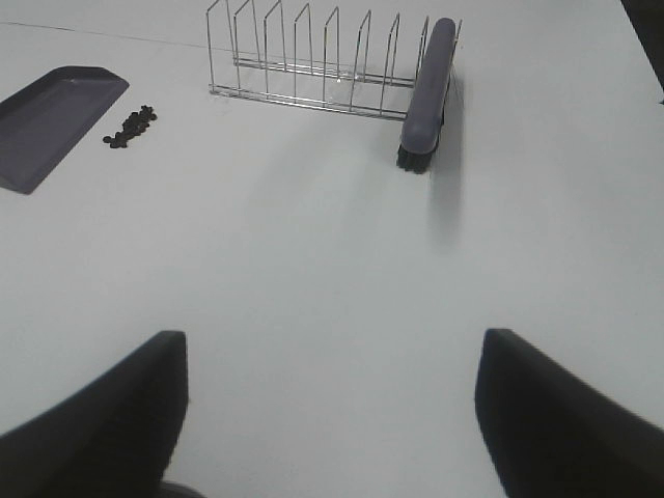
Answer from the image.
[request] camera to the brush seen at (x=427, y=87) distance pls
Use m.
[reply] about 0.518 meters
[request] camera to the rack seen at (x=312, y=62) distance pls
Use m.
[reply] about 0.723 meters
[request] camera to pixel (x=529, y=215) distance pls
Use m.
[reply] about 0.517 meters
[request] camera to pixel (x=528, y=84) distance pls
Use m.
[reply] about 0.689 meters
